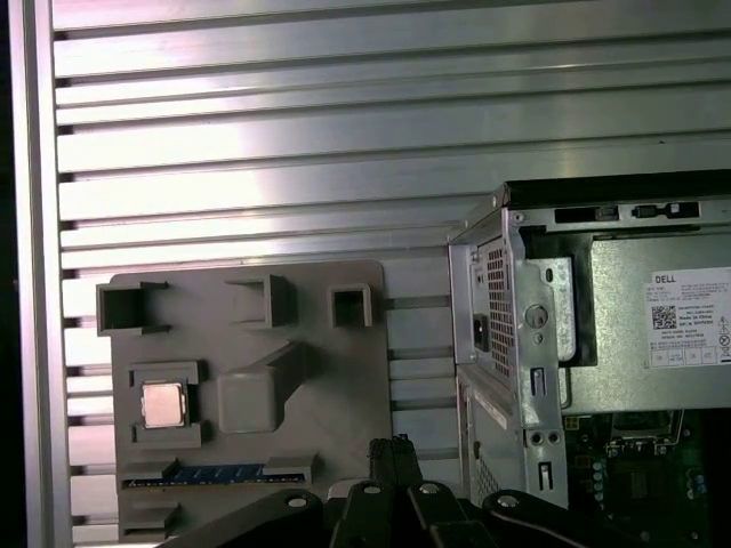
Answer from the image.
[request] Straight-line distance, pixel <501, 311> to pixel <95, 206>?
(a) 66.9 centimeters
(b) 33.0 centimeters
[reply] b
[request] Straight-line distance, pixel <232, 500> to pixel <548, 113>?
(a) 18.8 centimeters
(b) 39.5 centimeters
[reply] b
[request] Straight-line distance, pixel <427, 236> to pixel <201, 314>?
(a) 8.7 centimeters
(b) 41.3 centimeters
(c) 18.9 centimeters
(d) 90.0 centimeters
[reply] c
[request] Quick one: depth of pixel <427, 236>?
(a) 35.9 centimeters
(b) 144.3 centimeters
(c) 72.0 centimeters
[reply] a
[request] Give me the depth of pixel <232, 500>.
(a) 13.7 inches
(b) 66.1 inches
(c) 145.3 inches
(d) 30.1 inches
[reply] a
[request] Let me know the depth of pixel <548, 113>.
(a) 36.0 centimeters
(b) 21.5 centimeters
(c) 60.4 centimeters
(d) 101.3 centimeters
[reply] a
